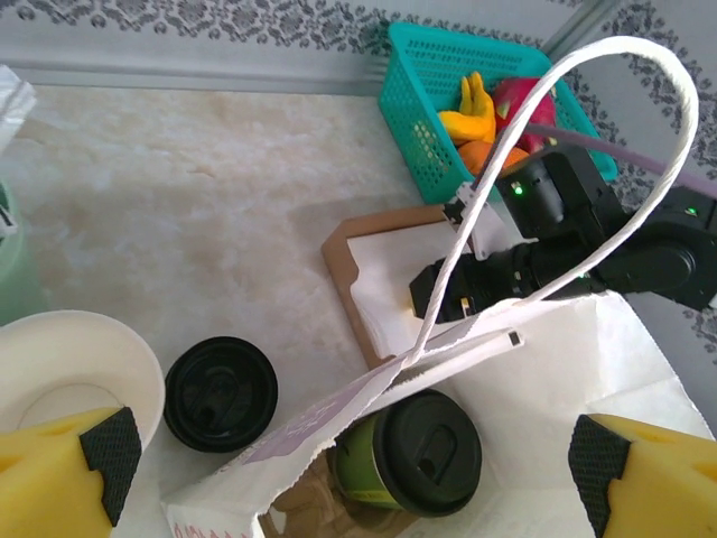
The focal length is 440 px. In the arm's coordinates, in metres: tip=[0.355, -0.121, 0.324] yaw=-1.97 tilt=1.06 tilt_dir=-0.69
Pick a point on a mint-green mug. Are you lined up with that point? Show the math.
Mint-green mug: pixel (24, 297)
Going straight down, the gripper lands at: (175, 499)
Gap right in the picture ≈ -0.118 m
Gap up in the picture ≈ 0.103 m
Picture right, in the arm's axes = (cos(yaw), sin(yaw)) = (cos(-1.97), sin(-1.97)) = (-0.389, -0.921)
Picture up, in the arm's axes = (-sin(yaw), cos(yaw)) = (0.921, -0.389)
Move = gap right × picture right + gap up × picture up = -0.118 × (-0.389, -0.921) + 0.103 × (0.921, -0.389) = (0.141, 0.069) m
Target = tip + move = (0.355, -0.121) + (0.141, 0.069) = (0.496, -0.052) m
Distance to move = √(0.141² + 0.069²) = 0.157 m
Lined up (within 0.02 m)? 0.157 ≥ 0.02, so no
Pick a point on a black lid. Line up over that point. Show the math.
Black lid: pixel (222, 387)
Going straight down, the gripper lands at: (175, 499)
Gap right in the picture ≈ 0.022 m
Gap up in the picture ≈ 0.084 m
Picture right, in the arm's axes = (cos(yaw), sin(yaw)) = (cos(-1.97), sin(-1.97)) = (-0.389, -0.921)
Picture up, in the arm's axes = (-sin(yaw), cos(yaw)) = (0.921, -0.389)
Move = gap right × picture right + gap up × picture up = 0.022 × (-0.389, -0.921) + 0.084 × (0.921, -0.389) = (0.069, -0.053) m
Target = tip + move = (0.355, -0.121) + (0.069, -0.053) = (0.424, -0.174) m
Distance to move = √(0.069² + (-0.053)²) = 0.087 m
Lined up before the move (within 0.02 m)? 0.087 ≥ 0.02, so no
